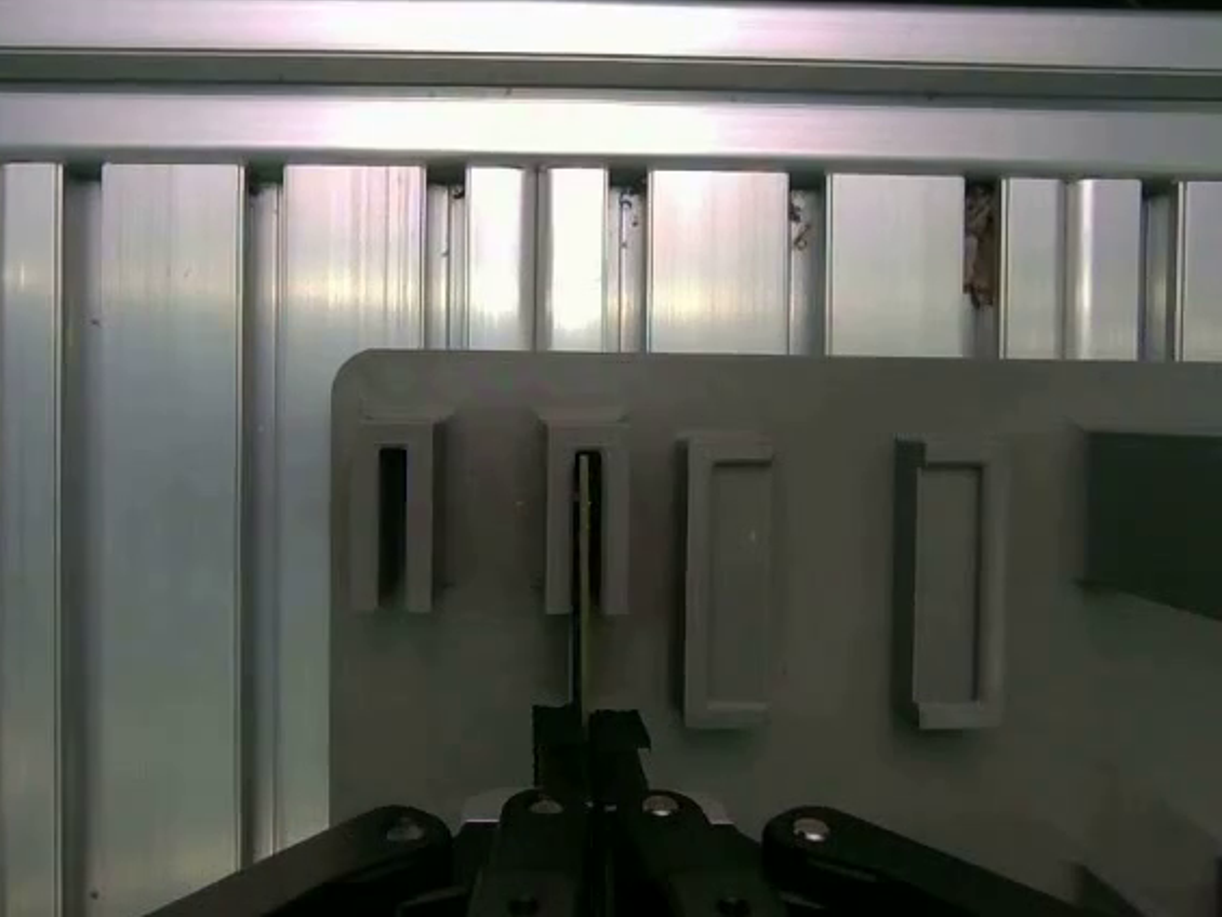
I'd like the distance from the camera to the grey holder block at [950, 479]. [cm]
=> 17.3 cm
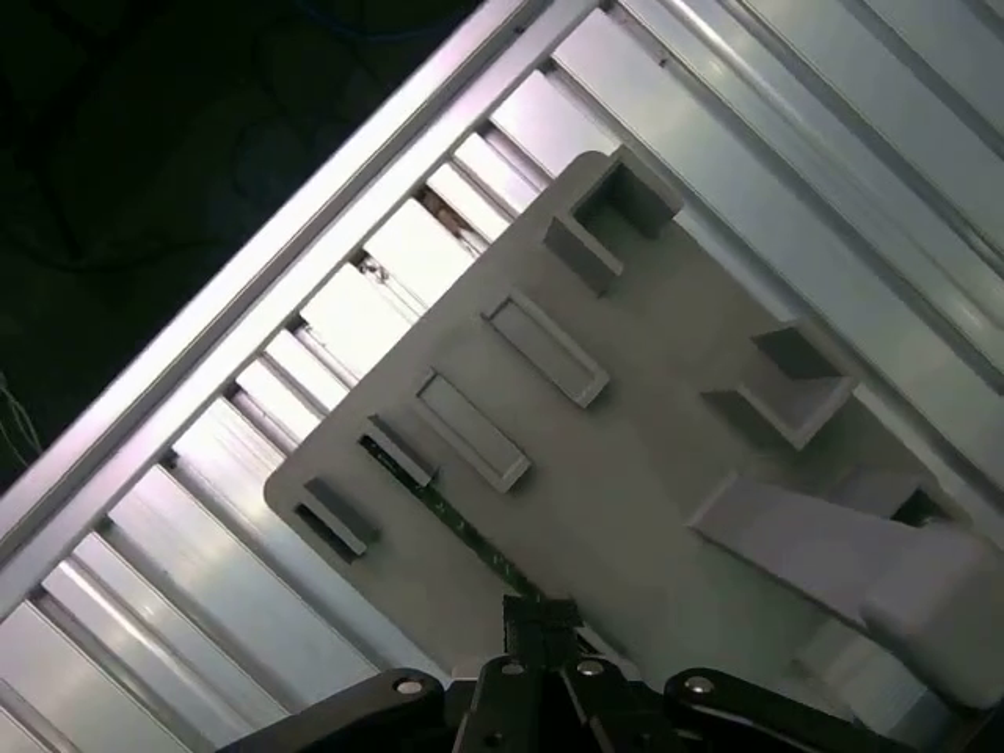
I'd like the distance from the camera to the grey holder block at [513, 317]. [cm]
=> 25.5 cm
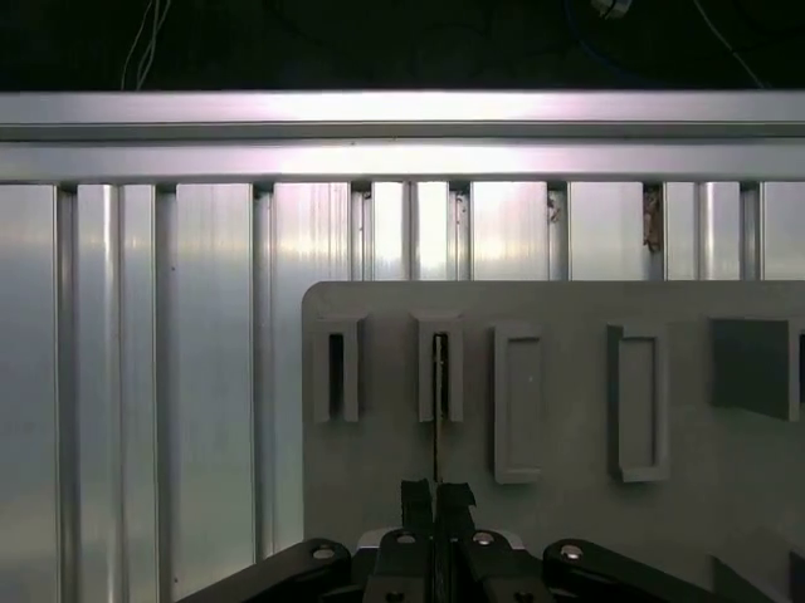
I'd like the distance from the camera to the grey holder block at [635, 344]. [cm]
=> 18.6 cm
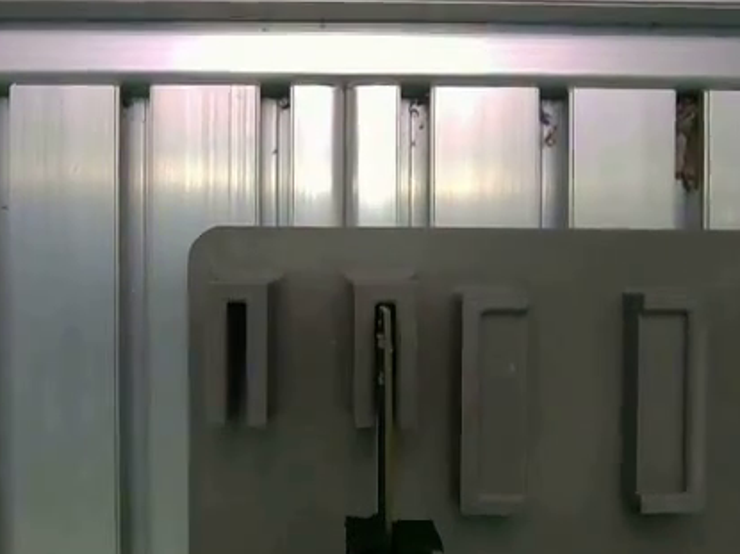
I'd like the distance from the camera to the grey holder block at [662, 326]. [cm]
=> 18.6 cm
